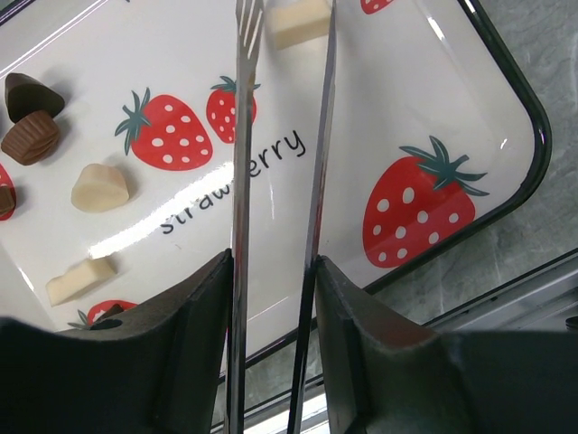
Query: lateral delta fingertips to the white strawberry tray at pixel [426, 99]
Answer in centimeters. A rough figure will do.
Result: right 9 centimeters
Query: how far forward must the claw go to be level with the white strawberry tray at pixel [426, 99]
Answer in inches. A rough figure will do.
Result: 4 inches
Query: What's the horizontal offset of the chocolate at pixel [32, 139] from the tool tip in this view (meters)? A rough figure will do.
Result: left 0.15 meters
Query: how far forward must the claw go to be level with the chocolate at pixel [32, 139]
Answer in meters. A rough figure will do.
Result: 0.09 meters
